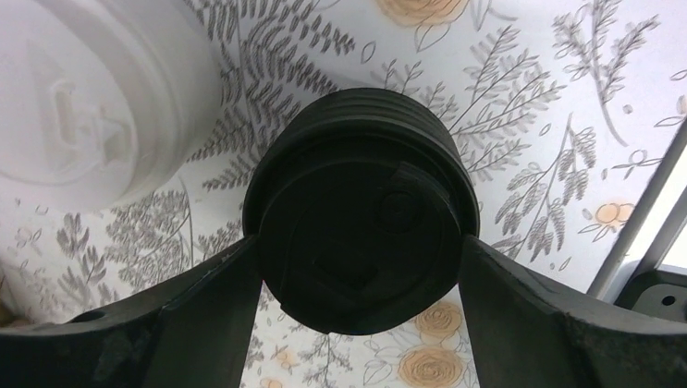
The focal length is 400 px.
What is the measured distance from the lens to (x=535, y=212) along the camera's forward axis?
18.9 cm

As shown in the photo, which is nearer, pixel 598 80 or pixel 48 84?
pixel 48 84

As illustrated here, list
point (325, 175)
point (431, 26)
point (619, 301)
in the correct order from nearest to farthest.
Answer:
1. point (325, 175)
2. point (431, 26)
3. point (619, 301)

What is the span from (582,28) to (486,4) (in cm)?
3.9

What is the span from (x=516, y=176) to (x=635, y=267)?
3.25 inches

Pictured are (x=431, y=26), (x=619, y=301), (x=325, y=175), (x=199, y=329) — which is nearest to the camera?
(x=199, y=329)

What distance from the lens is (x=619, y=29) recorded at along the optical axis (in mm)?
151

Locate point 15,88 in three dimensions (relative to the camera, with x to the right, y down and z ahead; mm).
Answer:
(-105, -34, 132)

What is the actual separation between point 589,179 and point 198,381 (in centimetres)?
17.8

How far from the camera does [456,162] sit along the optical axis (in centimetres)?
12.8

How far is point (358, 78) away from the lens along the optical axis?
0.17m

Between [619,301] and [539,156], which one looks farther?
[619,301]

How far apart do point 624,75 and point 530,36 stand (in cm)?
4.3

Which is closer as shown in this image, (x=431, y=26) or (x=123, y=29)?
(x=123, y=29)

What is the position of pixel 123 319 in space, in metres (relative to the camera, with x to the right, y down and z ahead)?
(-0.040, 0.023, 0.074)

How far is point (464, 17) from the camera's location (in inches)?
6.17

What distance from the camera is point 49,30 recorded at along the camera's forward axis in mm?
120

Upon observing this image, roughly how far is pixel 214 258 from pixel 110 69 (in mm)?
66

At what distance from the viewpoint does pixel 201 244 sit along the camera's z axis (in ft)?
0.73

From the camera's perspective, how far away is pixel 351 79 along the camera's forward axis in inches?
6.83

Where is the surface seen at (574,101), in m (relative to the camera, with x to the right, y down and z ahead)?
(0.098, -0.040, 0.165)

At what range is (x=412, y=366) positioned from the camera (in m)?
0.24

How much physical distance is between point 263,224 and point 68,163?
0.07m
